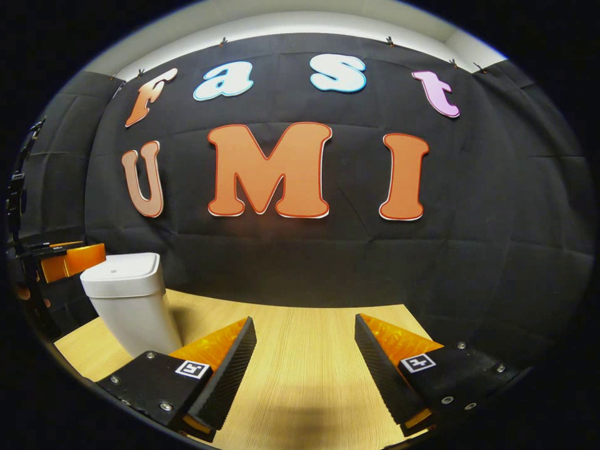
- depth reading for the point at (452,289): 66.6 cm
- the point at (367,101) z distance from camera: 49.3 cm
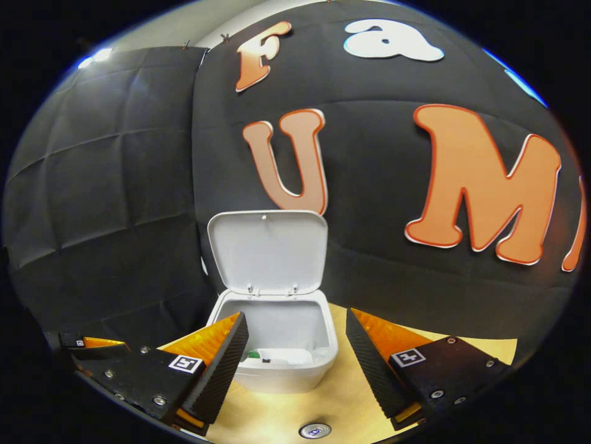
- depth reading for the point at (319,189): 46.5 cm
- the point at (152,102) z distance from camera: 52.4 cm
